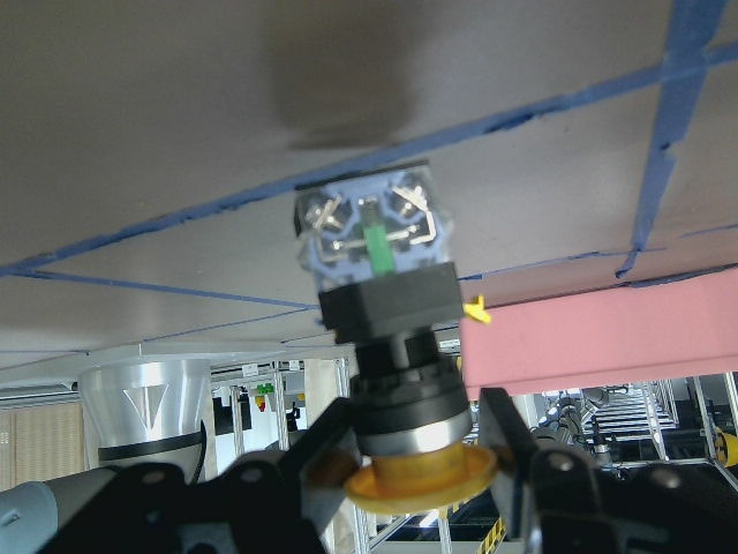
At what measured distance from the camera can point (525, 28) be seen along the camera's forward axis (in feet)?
0.33

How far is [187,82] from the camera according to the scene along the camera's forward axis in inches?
4.05

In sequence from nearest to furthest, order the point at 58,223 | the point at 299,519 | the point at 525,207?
the point at 299,519, the point at 58,223, the point at 525,207

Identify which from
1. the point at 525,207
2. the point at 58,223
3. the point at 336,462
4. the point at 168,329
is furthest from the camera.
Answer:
the point at 168,329

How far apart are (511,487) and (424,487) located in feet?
0.07

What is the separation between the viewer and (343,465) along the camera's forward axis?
135mm

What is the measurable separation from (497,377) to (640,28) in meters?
0.53

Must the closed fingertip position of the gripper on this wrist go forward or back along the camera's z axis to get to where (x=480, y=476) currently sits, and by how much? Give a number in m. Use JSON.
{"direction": "back", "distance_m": 0.033}

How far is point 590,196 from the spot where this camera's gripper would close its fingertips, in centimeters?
11.9

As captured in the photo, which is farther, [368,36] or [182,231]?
[182,231]

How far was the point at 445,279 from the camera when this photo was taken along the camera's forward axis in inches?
5.38

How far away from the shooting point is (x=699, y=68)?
0.407 ft

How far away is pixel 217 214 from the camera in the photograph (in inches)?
7.07

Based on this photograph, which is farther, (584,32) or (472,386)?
(472,386)

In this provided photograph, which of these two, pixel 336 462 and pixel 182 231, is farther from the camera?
pixel 182 231

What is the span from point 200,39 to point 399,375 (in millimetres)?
85

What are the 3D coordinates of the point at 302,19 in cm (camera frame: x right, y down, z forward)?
(-1.3, -4.3, 8.9)

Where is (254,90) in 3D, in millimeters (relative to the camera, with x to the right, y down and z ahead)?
(-25, -37, 109)

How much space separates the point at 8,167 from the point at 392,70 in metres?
0.09

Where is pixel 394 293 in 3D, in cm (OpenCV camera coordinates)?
(0.4, 0.4, 13.3)

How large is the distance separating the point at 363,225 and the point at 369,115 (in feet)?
0.09

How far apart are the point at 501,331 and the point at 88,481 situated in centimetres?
46.8

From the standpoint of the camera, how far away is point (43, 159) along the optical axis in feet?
0.41

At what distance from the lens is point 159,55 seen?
0.308 ft

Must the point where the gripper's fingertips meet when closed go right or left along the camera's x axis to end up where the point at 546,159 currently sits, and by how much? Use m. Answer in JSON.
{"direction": "right", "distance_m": 0.041}

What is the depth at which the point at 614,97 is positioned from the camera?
13.3cm

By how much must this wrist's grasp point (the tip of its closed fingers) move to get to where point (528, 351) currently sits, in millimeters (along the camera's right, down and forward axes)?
(156, 46, 441)
